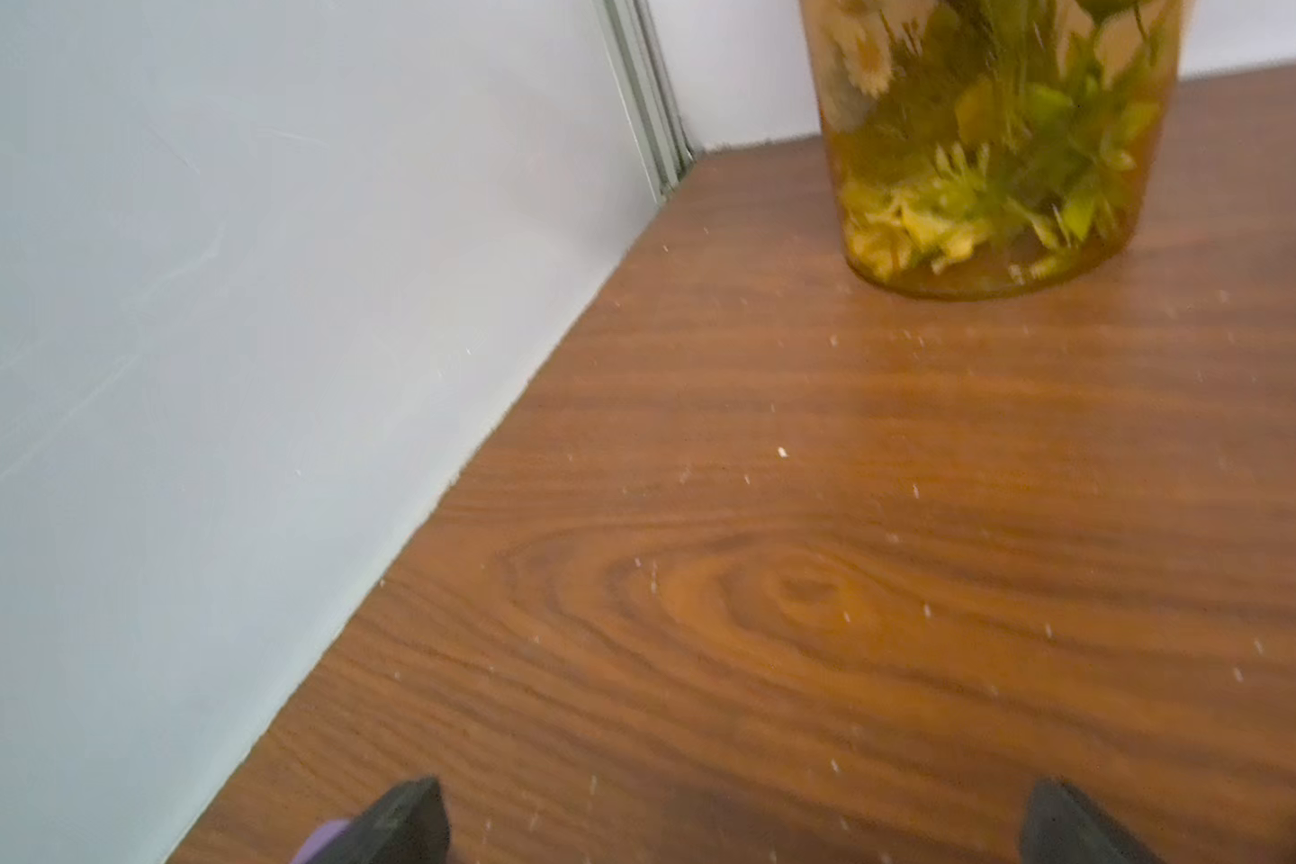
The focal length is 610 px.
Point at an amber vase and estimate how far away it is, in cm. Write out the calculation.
Pixel: (991, 99)
Opposite edges: (814, 83), (1175, 83)
Size in the image = 1175 − 814 = 361 px
Real size ≈ 14.4 cm
Depth = focal length × real size / size in the image = 610 × 14.4 / 361 = 24.3 cm
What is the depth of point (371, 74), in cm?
32.0
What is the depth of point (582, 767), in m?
0.18
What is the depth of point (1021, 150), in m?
0.25
